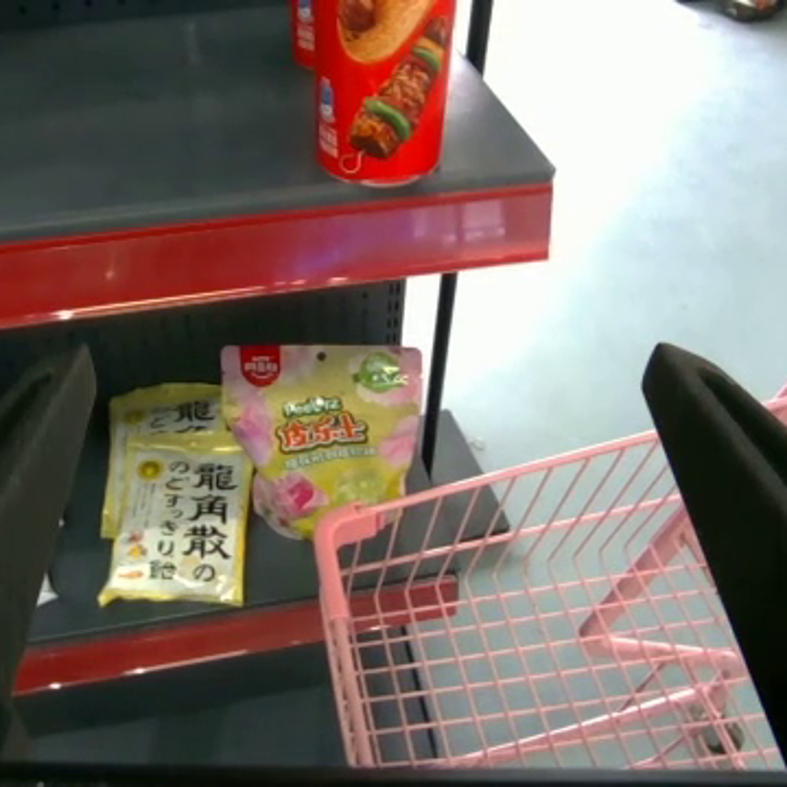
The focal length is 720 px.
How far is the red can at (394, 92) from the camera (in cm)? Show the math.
Real span ≈ 6.1 cm
Endpoints: (318, 92), (447, 92)
Span in pixels = 447 − 318 = 129 px
Distance from the camera = focal length × real span ÷ span in pixels = 720 × 6.1 ÷ 129 = 34.0 cm
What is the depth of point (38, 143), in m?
0.412
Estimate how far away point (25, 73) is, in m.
0.489
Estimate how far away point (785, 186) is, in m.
2.106
